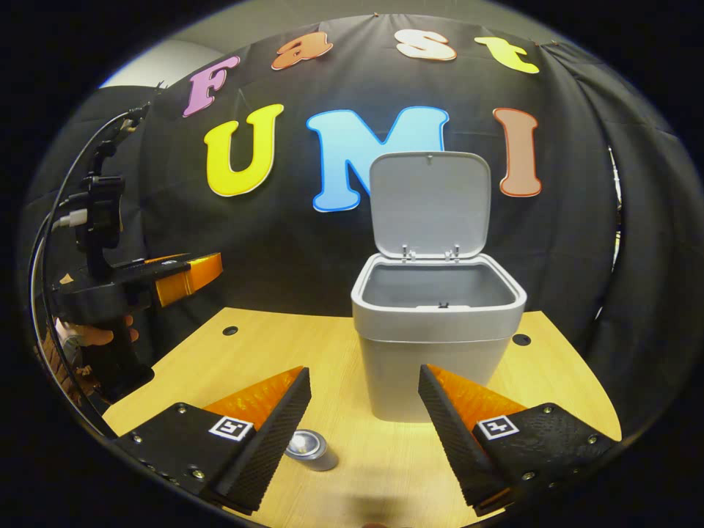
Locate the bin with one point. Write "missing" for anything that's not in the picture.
(435, 352)
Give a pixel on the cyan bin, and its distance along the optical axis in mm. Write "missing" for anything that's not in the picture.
missing
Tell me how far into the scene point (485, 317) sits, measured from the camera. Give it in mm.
204 millimetres.
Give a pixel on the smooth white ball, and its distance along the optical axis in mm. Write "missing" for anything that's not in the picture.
missing
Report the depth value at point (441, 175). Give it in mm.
311 millimetres.
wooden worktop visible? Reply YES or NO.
YES.
